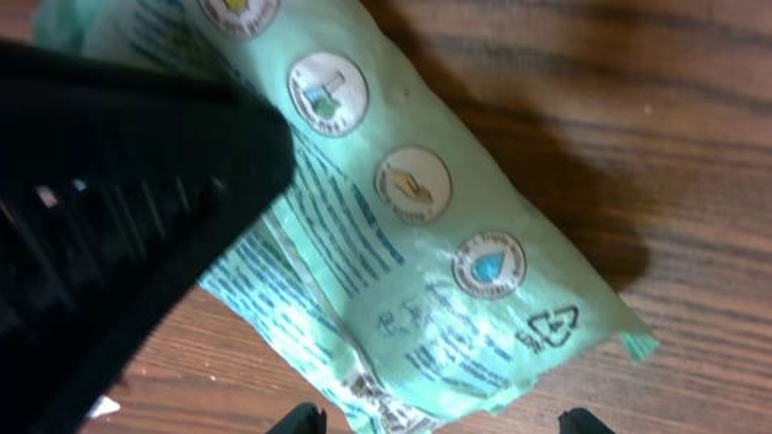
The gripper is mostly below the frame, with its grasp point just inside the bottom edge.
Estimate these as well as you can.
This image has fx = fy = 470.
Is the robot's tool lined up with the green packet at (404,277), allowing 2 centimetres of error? no
